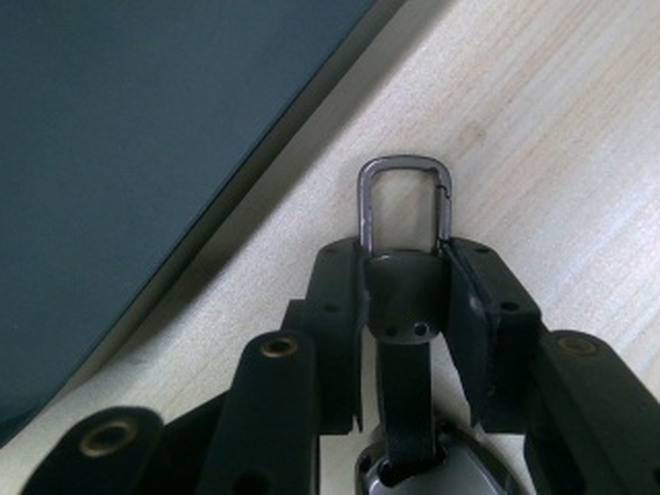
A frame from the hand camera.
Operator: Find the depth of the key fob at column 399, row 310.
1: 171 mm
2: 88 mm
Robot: 2
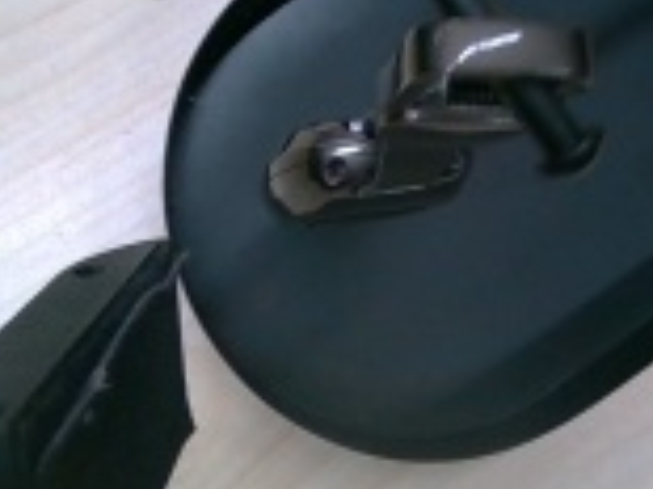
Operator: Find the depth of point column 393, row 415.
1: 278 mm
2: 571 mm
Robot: 1
